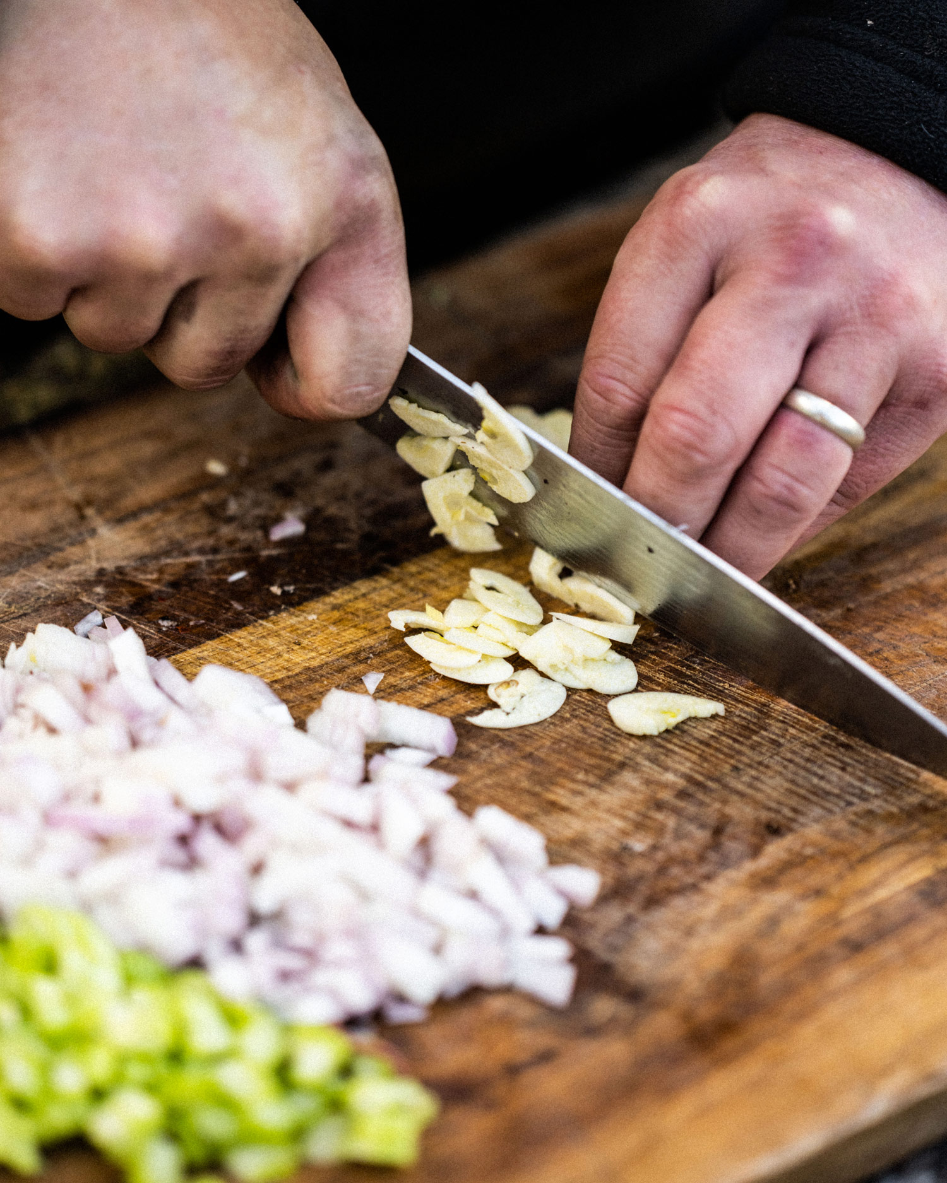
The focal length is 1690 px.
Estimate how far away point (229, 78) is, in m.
0.34
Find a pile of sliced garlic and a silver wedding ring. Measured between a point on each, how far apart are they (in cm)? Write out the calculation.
Pile of sliced garlic: at (547, 650), depth ≈ 39.2 cm
Silver wedding ring: at (826, 416), depth ≈ 36.0 cm
Gap in the image plane ≈ 7.7 cm
Depth gap = 39.2 - 36.0 = 3.2 cm
Distance = sqrt(gap in the image plane^2 + depth gap^2) = sqrt(7.7^2 + 3.2^2) = 8.3 cm
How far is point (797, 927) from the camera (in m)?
0.34
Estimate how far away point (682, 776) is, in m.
0.37
